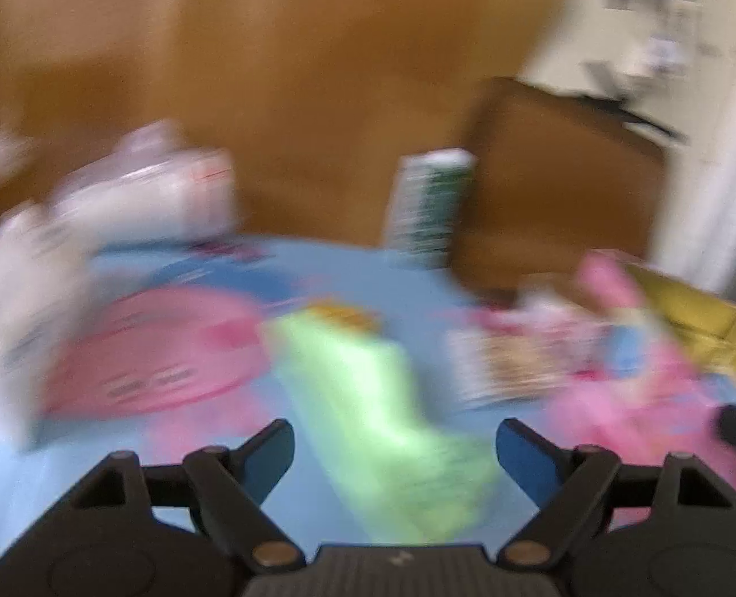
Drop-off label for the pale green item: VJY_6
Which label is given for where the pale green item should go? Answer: VJY_6
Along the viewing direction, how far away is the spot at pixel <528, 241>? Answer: Close to 20.9 inches.
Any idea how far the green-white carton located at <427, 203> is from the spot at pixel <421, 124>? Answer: Estimated: 4.2 inches.
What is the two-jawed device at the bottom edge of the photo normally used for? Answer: It is used for gripping and picking up objects.
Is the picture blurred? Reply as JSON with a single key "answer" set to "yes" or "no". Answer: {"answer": "yes"}
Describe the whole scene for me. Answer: A blurry view from above a black gripper shows a light blue surface with a pink cartoon-like design. A pale green, soft-looking item lies in the middle, with white packages on the left and a green-and-white pack near the back. On the right are a small packet, some bright pink items and something gold, with brown wooden-looking surfaces behind.
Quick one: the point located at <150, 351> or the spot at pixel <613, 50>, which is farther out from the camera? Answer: The spot at pixel <613, 50>, by depth.
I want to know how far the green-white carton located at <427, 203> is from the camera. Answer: Roughly 17.3 inches.
